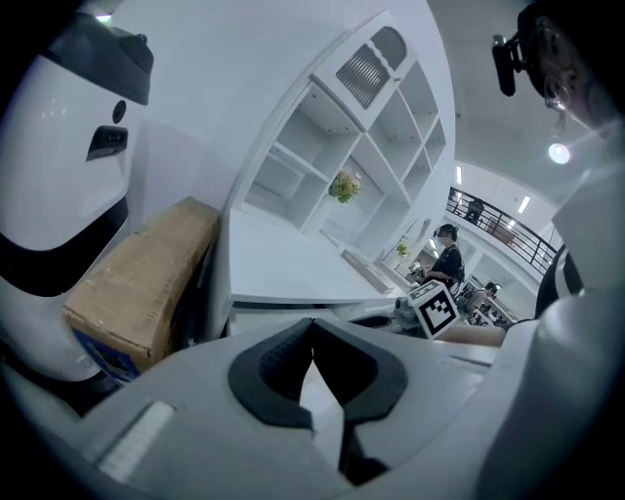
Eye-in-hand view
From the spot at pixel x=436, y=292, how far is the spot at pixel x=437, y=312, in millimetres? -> ~30 mm
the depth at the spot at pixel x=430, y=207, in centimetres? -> Its depth is about 173.5 cm.
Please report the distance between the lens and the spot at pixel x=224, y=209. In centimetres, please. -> 65.5 cm or so.
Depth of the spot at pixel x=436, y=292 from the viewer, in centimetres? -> I'd estimate 18.2 cm.
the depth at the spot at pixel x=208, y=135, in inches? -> That's 18.3 in.
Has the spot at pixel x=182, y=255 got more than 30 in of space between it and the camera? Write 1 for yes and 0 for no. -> 0
